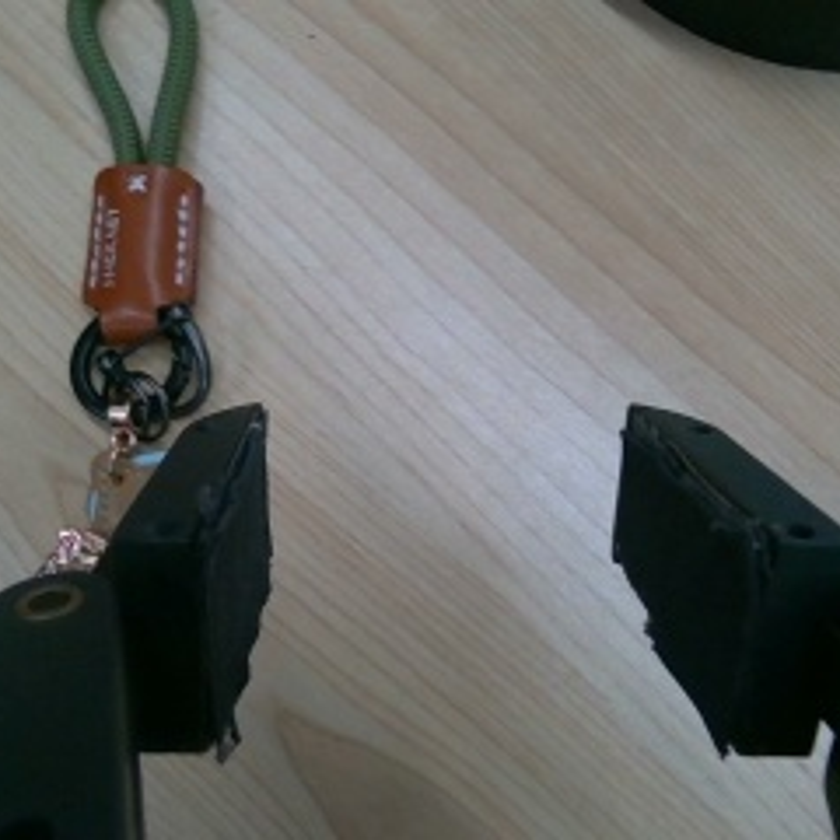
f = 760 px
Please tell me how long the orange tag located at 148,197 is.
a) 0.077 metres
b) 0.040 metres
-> b) 0.040 metres
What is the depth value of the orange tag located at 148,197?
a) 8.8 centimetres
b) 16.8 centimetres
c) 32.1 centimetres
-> b) 16.8 centimetres
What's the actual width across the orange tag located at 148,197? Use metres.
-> 0.023 metres
